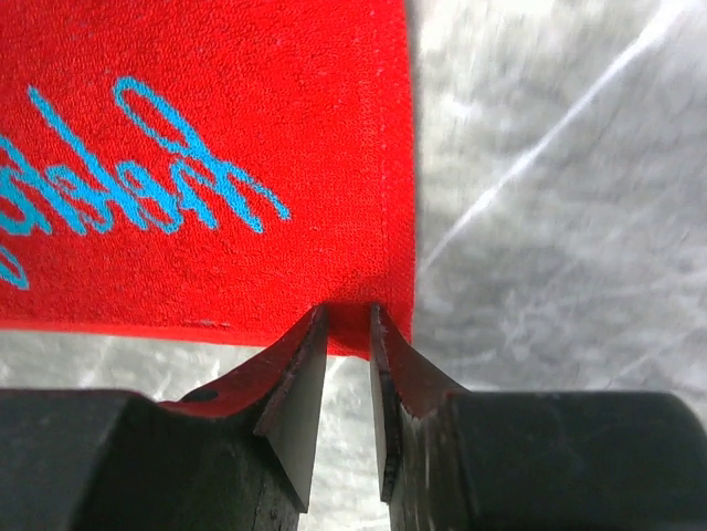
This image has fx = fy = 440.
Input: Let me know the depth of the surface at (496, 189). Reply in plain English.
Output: Maybe 5.0 inches.
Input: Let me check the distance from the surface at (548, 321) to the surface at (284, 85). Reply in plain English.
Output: Just about 4.3 inches.
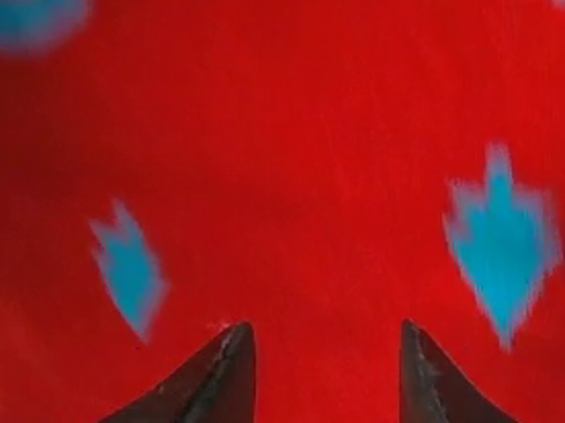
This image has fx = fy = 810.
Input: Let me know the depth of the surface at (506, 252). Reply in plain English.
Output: Maybe 7.3 inches.
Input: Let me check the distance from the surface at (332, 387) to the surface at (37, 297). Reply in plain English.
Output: Just about 4.5 inches.
